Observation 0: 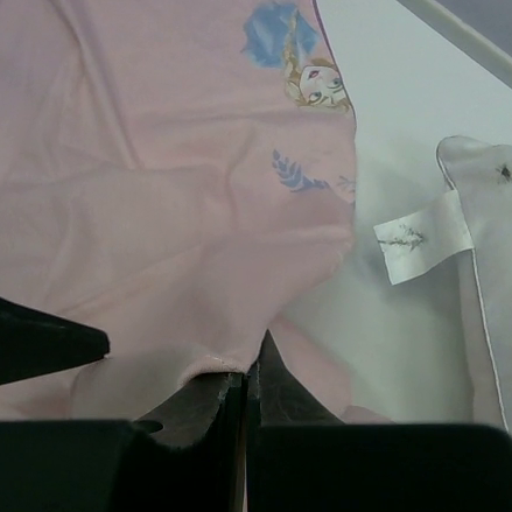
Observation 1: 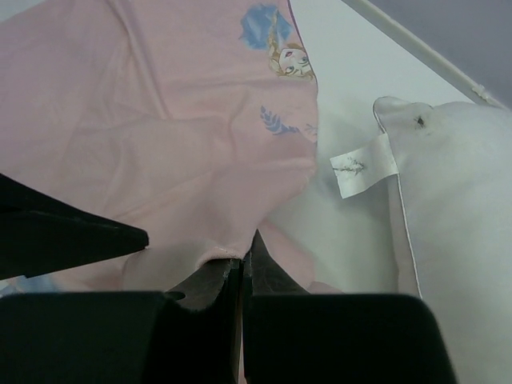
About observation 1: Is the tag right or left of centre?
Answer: right
